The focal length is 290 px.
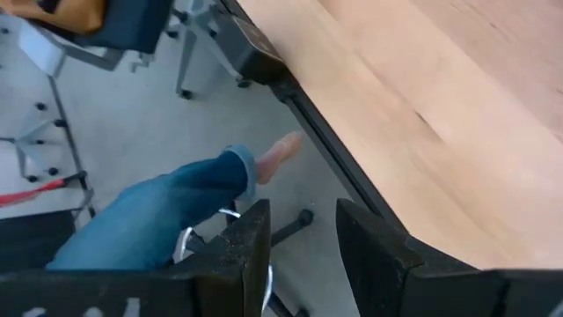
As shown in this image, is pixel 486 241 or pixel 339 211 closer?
pixel 339 211

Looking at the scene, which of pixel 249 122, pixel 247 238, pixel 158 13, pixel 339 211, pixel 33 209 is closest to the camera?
pixel 247 238

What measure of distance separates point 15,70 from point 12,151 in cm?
81.6

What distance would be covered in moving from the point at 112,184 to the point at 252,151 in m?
1.085

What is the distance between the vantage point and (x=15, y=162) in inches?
89.30

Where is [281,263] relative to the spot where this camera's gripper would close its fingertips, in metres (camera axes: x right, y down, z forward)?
(0.004, 0.388, 1.024)

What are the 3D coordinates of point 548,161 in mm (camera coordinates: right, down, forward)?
(155, 0, 162)

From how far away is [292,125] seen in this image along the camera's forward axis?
3.736ft

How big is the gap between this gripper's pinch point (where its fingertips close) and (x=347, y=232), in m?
0.021

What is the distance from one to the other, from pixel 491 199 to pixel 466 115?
5.5cm

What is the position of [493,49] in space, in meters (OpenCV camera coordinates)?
(0.136, -0.071, 0.178)

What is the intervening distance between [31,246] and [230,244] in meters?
2.112

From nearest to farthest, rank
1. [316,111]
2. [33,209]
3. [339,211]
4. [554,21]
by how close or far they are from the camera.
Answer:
[339,211]
[554,21]
[316,111]
[33,209]

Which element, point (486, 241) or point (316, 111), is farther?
point (316, 111)

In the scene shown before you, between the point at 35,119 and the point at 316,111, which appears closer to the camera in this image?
the point at 316,111

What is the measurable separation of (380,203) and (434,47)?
11.6 cm

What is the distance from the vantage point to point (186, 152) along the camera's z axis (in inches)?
56.37

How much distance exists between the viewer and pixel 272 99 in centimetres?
118.8

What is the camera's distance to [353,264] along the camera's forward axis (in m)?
0.087

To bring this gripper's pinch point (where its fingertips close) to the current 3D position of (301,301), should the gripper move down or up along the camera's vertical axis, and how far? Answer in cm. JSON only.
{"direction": "down", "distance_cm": 52.0}

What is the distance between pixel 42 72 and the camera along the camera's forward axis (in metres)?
2.269

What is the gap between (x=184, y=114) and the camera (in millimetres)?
1452

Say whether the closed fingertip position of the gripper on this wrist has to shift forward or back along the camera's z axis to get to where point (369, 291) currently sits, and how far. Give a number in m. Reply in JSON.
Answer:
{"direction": "back", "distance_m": 0.033}

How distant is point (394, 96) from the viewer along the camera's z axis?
20.7 cm

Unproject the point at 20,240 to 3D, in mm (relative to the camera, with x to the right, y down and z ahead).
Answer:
(-1447, 444, 1584)

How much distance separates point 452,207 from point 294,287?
1032mm

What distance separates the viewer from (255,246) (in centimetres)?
7.1
